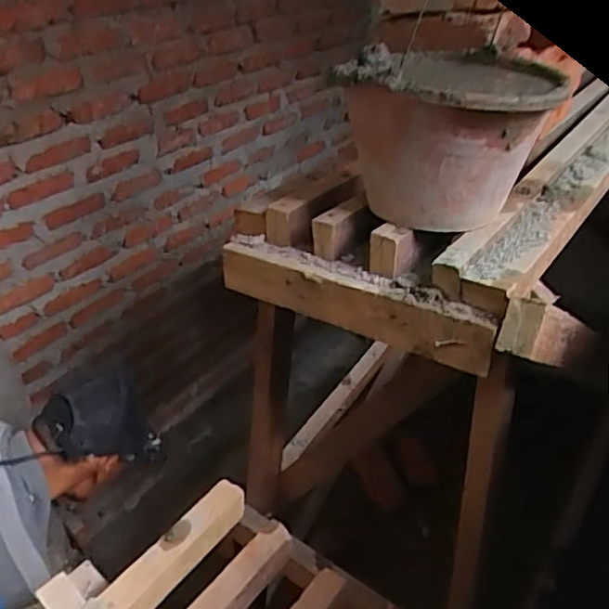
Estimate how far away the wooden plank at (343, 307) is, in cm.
72.4
